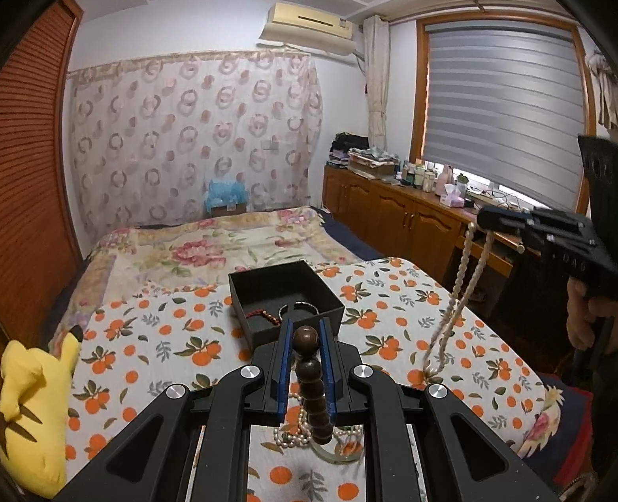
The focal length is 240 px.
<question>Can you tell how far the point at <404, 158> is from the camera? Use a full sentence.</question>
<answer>As far as I can tell, the point at <404, 158> is 2.0 metres from the camera.</answer>
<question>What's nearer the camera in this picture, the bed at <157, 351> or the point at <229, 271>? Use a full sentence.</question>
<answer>Between the bed at <157, 351> and the point at <229, 271>, the one that comes first in depth is the bed at <157, 351>.</answer>
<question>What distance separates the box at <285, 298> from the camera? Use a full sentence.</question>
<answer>The box at <285, 298> lies at roughly 0.4 metres from the camera.</answer>
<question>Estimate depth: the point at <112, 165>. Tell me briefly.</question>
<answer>The camera depth at the point at <112, 165> is 1.4 metres.</answer>
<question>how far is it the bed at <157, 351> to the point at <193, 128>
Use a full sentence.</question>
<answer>The bed at <157, 351> and the point at <193, 128> are 2.0 metres apart.</answer>
